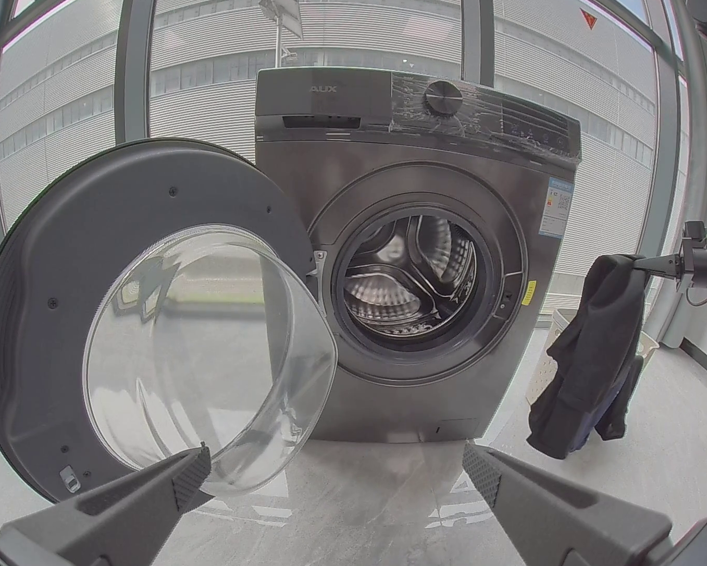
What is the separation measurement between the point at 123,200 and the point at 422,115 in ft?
1.35

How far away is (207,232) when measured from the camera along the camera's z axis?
0.24m

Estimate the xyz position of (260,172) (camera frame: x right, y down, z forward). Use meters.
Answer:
(-0.104, -0.129, 0.292)

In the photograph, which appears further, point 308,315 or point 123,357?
point 308,315

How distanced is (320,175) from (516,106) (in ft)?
1.19

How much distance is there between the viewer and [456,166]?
42.8 centimetres

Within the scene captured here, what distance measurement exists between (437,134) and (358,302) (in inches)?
20.03

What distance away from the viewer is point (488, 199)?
17.85 inches

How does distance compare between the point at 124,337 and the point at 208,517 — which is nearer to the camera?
the point at 124,337

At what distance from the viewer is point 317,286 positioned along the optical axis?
463mm

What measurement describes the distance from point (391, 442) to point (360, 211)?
0.60 meters

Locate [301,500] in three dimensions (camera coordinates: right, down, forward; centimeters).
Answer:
(-11.3, 50.5, 50.1)

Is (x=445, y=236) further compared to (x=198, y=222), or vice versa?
(x=445, y=236)

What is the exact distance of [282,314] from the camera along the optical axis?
332mm

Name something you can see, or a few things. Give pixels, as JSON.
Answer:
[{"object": "open door", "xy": [40, 310]}]

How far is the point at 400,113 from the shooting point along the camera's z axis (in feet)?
1.27

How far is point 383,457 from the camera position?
2.093ft

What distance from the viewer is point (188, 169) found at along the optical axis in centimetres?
20.5
